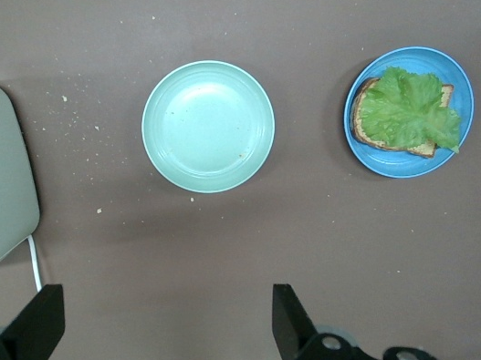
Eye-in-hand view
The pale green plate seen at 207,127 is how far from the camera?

Depth: 54.6 centimetres.

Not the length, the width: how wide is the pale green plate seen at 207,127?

About 19.9 centimetres.

